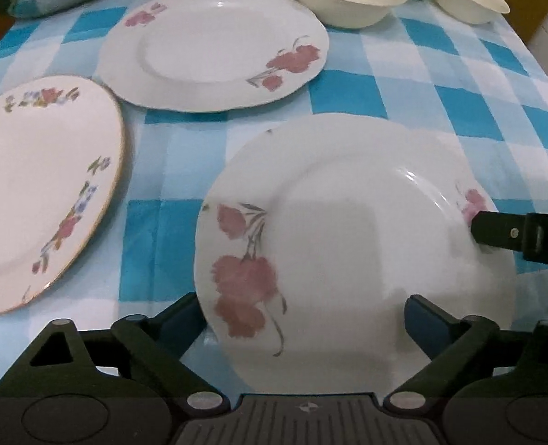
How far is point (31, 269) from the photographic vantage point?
14.4 centimetres

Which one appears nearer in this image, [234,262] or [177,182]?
[234,262]

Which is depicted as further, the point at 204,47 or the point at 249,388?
the point at 204,47

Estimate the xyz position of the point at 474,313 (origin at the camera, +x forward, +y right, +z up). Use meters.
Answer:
(0.156, 0.106, -0.049)

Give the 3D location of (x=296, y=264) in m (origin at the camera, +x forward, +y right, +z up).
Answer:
(0.164, 0.011, -0.020)

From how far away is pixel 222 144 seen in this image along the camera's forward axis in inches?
7.92

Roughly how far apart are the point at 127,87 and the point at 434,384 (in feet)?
0.736

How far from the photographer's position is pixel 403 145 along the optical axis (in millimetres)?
197

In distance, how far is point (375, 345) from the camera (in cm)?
15.0

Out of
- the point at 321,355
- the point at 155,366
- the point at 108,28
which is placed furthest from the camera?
the point at 108,28

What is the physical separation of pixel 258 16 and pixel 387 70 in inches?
4.62

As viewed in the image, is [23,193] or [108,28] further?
[108,28]

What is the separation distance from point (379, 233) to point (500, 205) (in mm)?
107

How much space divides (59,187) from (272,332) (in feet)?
0.474

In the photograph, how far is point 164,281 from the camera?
0.163m

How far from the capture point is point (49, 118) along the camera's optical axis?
0.629 feet

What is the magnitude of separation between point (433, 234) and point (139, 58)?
23.1 centimetres

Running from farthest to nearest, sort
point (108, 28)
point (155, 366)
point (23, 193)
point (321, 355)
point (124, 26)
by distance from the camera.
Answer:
1. point (108, 28)
2. point (124, 26)
3. point (23, 193)
4. point (321, 355)
5. point (155, 366)

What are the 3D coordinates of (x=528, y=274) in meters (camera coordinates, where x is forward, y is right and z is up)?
(0.181, 0.168, -0.035)

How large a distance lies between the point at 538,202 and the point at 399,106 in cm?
13.5

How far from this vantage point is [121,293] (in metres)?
0.158

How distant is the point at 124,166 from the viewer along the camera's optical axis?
18.9 cm

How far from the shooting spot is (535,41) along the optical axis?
48.6 cm
